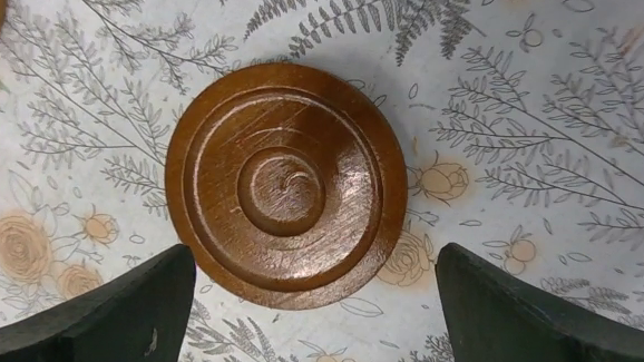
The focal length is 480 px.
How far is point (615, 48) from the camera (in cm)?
17.8
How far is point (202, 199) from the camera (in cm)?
22.1
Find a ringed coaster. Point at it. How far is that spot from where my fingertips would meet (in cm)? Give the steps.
Where the fingertips would meet: pixel (315, 254), depth: about 14.9 cm
Ringed coaster: pixel (288, 186), depth: about 21.2 cm
Ahead = object depth - fingertip depth = 21.2 - 14.9 = 6.3 cm
Right of the fingertips: about -1.2 cm
Down from the fingertips: about -2.2 cm
Straight-line distance = sqrt(ahead^2 + right^2 + down^2) = sqrt(6.3^2 + (-1.2)^2 + (-2.2)^2) = 6.8 cm
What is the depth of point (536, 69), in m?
0.186
